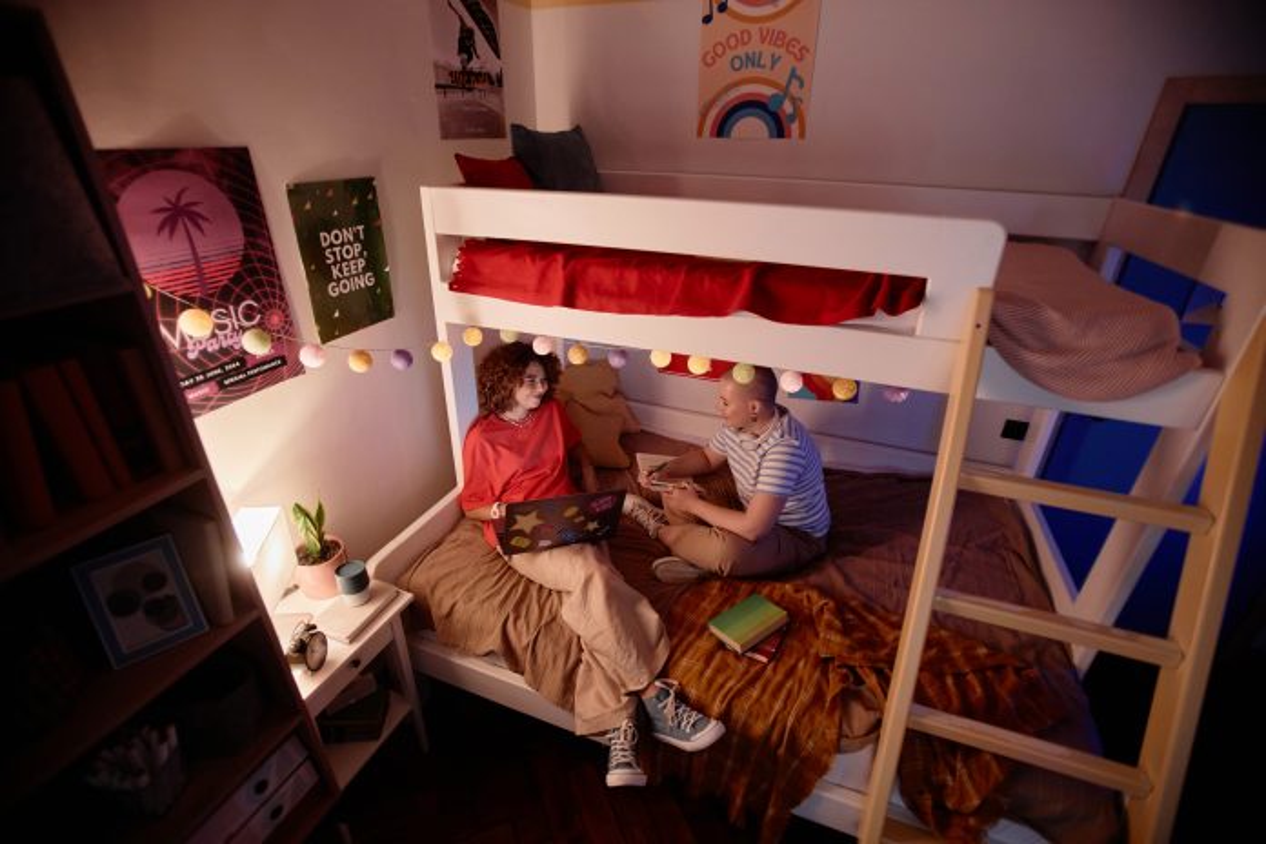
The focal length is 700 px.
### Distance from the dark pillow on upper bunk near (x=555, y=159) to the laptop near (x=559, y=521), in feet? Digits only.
4.1

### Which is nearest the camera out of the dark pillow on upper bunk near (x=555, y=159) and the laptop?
laptop

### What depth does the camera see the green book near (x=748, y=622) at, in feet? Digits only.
6.1

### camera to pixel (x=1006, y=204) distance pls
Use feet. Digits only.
7.6

